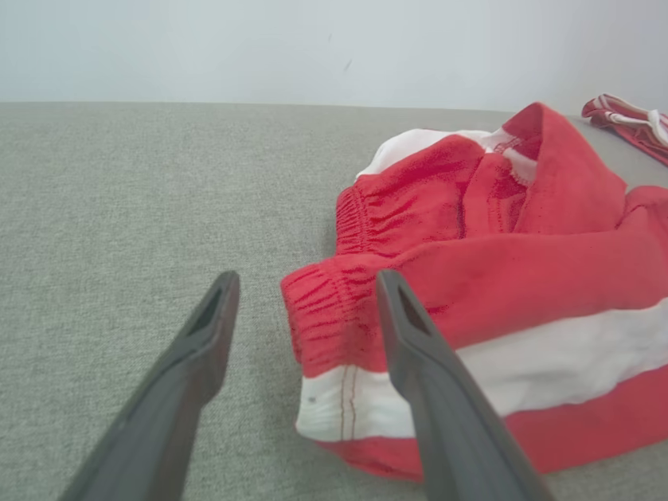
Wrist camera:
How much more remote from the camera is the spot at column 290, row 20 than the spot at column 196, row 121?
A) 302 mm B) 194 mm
B)
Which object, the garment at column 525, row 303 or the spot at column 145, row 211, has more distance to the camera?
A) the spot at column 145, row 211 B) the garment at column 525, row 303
A)
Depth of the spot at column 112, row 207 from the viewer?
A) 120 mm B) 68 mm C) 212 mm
C)
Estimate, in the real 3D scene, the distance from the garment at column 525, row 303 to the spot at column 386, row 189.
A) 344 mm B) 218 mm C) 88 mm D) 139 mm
C)
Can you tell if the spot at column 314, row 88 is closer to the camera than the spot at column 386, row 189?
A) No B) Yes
A)
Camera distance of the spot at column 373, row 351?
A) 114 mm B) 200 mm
A)
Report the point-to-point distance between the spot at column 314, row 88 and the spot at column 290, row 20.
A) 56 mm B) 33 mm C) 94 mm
C)
